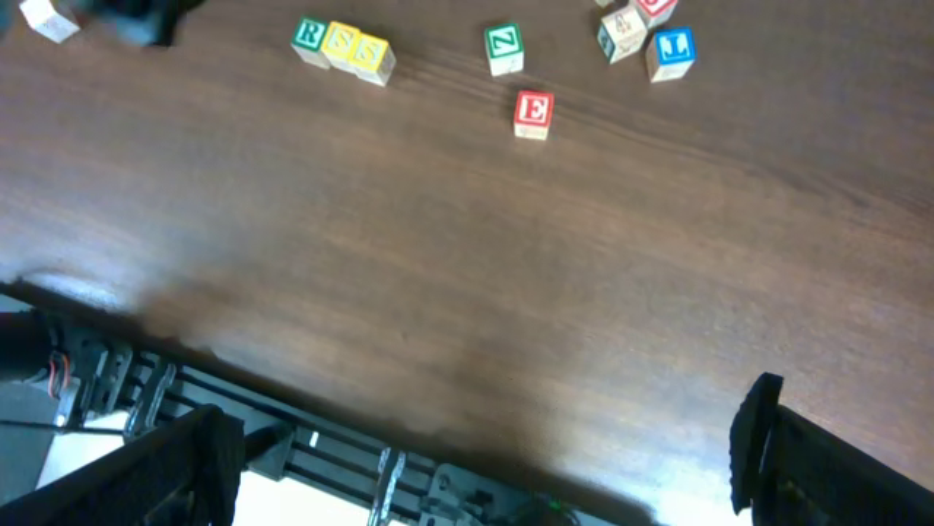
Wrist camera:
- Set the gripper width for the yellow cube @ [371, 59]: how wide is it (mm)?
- 39 mm
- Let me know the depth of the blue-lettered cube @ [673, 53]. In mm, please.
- 405 mm
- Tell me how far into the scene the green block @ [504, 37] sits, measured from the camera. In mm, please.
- 423 mm
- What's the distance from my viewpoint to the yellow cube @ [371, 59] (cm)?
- 43.6 cm
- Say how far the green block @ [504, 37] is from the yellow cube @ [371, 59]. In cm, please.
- 12.3 cm
